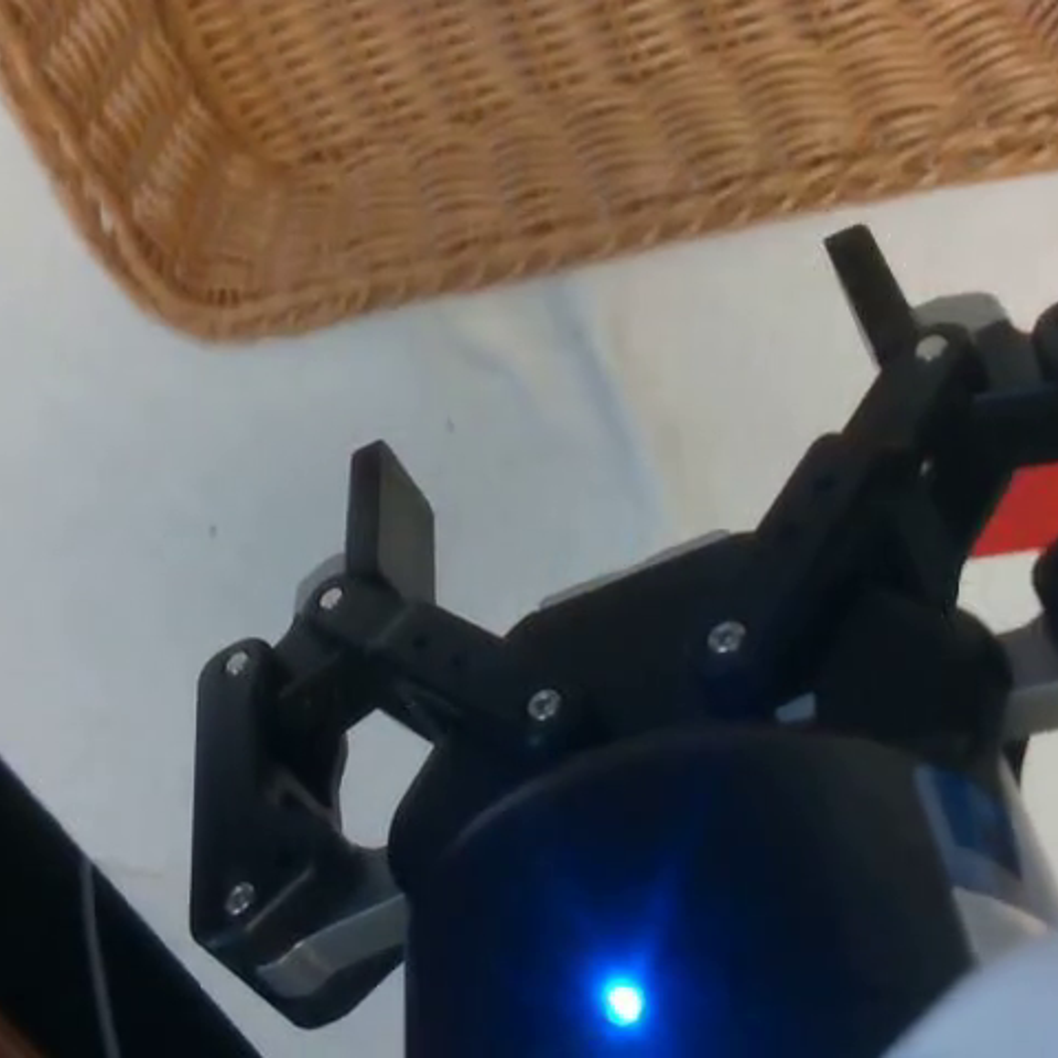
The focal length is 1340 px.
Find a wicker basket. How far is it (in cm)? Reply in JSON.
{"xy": [283, 166], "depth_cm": 42.2}
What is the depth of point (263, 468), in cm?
52.1
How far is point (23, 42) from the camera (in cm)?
35.5
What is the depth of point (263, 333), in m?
0.399
